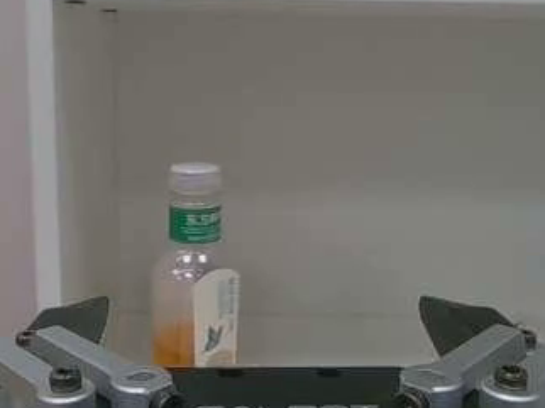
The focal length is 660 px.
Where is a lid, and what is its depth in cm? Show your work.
Position in the image: (192, 176)
Opposite edges: (170, 178), (220, 178)
Apparent span = 220 - 170 = 50 px
Physical span: about 3.7 cm
Distance from the camera = focal length * physical span / apparent span = 660 * 3.7 / 50 = 48.8 cm
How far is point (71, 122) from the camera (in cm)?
49.8
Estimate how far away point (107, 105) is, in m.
0.63
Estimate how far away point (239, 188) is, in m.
0.69
